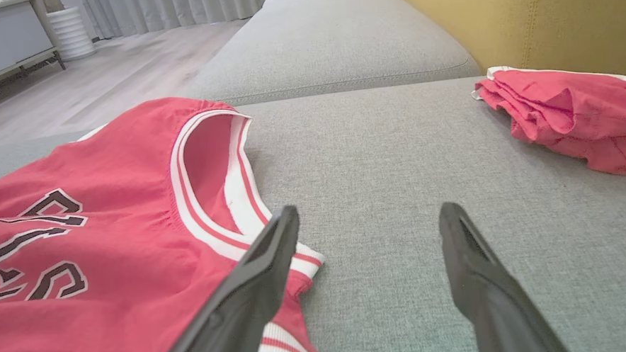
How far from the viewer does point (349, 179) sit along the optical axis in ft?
0.838

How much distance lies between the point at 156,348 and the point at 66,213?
0.141m

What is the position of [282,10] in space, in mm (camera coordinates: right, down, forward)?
(-96, -535, 1164)

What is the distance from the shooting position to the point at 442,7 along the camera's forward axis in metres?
0.871

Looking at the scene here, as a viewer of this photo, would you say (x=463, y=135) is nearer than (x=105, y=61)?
Yes

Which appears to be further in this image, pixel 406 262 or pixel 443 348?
pixel 406 262

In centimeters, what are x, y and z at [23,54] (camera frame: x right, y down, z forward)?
(-188.1, -78.9, 250.4)

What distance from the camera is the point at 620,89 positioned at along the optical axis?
24.9cm

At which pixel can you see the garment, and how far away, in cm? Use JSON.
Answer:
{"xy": [87, 302], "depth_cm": 19.3}

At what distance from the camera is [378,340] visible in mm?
157

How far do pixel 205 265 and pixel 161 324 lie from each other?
35 mm

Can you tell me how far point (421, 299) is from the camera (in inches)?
6.63

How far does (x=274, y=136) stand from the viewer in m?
0.333

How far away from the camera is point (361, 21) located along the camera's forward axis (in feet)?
2.672

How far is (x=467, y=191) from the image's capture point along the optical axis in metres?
0.223

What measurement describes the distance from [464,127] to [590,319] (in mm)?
187

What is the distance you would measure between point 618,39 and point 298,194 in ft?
1.905

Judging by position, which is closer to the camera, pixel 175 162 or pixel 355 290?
pixel 355 290
